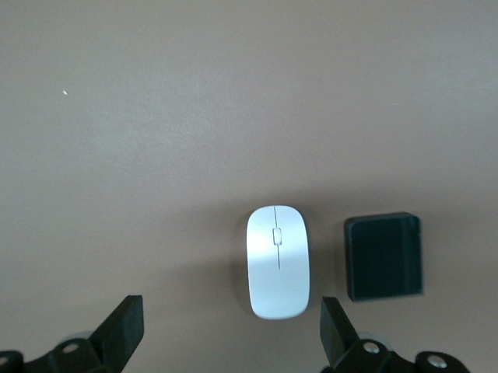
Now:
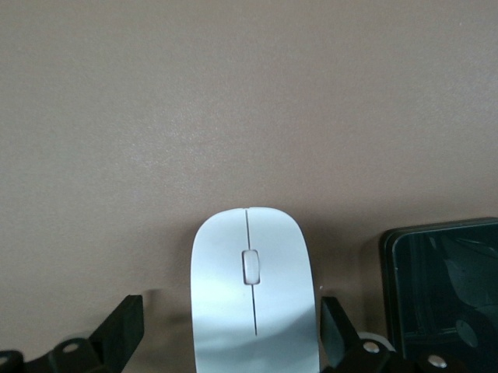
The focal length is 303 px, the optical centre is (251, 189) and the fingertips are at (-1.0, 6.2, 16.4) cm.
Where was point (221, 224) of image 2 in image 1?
[261, 215]
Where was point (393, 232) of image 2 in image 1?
[351, 219]
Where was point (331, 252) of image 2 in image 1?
[318, 229]
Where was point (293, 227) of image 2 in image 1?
[299, 217]
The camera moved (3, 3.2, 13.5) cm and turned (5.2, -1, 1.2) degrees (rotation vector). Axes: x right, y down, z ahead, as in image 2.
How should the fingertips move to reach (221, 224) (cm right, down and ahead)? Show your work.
Match in image 1: (261, 215)
Lens distortion: small
Without the rotation = (261, 215) rotated by (-5.2, 1, -1.2) degrees = (267, 243)
Disparity in x = 267 - 221 = 46 px
Pixels from centre = 267 - 251 = 16 px
Depth = (focal length × move right - pixels from centre × move ahead) / disparity = (303 × 3 - 16 × 13.5) / 46 = (909 - 216) / 46 = 693 / 46 = 15.1 cm
Right of the camera = (x - centre x) × depth / focal length = (221 - 251) × 15.1 / 303 = -1.5 cm
Down from the camera = (y - centre y) × depth / focal length = (224 - 189) × 15.1 / 303 = 1.7 cm
From the fingertips = (right, down, depth) - fingertips = (-1.5, 1.7, 15.1) - (-1.0, 6.2, 16.4) = (-0.5, -4.5, -1.3) cm
Between the fingers? no
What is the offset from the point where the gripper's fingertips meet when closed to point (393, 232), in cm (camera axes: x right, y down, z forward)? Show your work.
Match in image 1: (351, 219)
Lens distortion: small
Without the rotation = (351, 219) rotated by (-5.2, 1, -1.2) degrees = (359, 245)
Disparity in x = 359 - 393 = -34 px
Pixels from centre = 359 - 251 = 108 px
Depth = (focal length × move right - pixels from centre × move ahead) / disparity = (303 × 3 - 108 × 13.5) / (-34) = (909 - 1458) / (-34) = -549 / (-34) = 16.1 cm
Right of the camera = (x - centre x) × depth / focal length = (393 - 251) × 16.1 / 303 = 7.5 cm
Down from the camera = (y - centre y) × depth / focal length = (232 - 189) × 16.1 / 303 = 2.3 cm
From the fingertips = (right, down, depth) - fingertips = (7.5, 2.3, 16.1) - (-1.0, 6.2, 16.4) = (8.5, -3.9, -0.3) cm
Between the fingers? no
